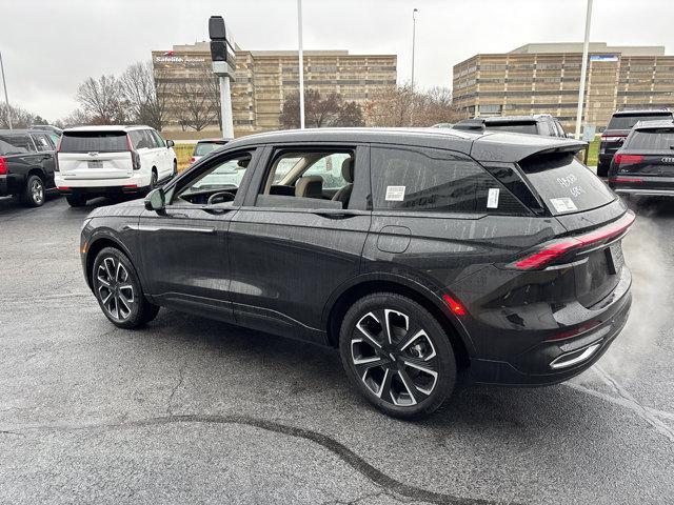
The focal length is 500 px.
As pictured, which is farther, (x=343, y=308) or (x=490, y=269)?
(x=343, y=308)

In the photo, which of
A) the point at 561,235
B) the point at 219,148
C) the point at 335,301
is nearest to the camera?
the point at 561,235

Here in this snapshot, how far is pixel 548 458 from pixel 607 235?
126 cm

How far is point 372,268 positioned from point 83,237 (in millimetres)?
3168

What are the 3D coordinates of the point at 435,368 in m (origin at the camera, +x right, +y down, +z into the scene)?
(0.57, 0.67, 2.88)

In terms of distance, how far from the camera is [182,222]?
13.1 feet

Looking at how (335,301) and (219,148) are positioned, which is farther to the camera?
(219,148)

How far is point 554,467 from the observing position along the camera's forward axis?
262 cm

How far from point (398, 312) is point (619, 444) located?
141cm

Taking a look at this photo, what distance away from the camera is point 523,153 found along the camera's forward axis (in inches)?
109

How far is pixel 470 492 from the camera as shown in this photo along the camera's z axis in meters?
2.44

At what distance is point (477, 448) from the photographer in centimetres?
279

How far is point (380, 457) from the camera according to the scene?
2.73 meters

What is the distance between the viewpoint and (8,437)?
298 centimetres

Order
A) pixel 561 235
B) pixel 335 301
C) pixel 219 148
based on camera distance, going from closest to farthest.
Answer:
pixel 561 235, pixel 335 301, pixel 219 148

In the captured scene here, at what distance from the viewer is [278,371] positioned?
376cm

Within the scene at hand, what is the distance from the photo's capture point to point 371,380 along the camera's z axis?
3.19 meters

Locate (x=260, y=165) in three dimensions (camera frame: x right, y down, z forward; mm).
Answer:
(-556, -633, 3650)

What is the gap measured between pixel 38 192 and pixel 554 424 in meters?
13.2

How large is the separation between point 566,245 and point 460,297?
0.59 m

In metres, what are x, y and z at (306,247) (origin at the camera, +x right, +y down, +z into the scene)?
(-0.20, -0.03, 3.27)

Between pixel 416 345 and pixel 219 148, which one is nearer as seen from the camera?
pixel 416 345

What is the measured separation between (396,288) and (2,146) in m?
12.0
